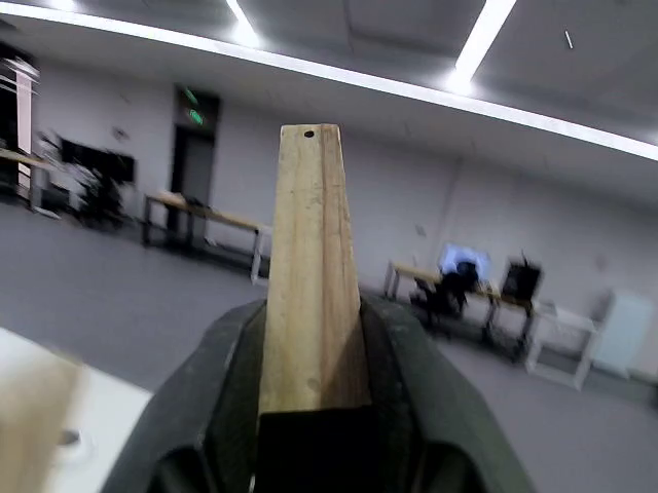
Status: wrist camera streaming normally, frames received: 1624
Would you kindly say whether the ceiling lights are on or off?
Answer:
They are on
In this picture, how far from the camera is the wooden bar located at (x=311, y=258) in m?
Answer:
About 0.100 m.
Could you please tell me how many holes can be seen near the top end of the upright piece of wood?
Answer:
One hole
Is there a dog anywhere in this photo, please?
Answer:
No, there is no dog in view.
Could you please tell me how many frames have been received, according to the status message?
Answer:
1624 frames
